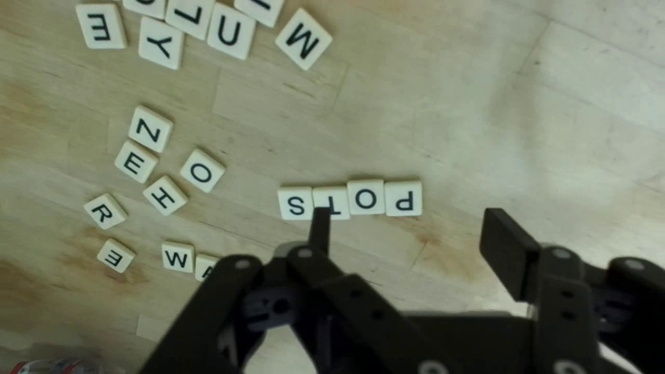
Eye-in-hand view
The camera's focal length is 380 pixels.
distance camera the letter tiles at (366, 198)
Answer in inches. about 7.8 inches
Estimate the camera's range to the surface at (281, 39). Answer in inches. about 6.5 inches
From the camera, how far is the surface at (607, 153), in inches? about 6.9 inches
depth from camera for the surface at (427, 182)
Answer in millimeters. about 193 millimeters
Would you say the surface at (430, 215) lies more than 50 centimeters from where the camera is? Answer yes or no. no
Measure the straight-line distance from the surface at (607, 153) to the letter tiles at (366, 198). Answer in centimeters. about 11.2 centimeters
